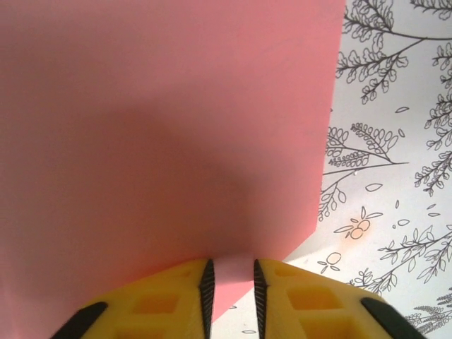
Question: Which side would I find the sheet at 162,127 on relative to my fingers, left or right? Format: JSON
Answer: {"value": "left"}

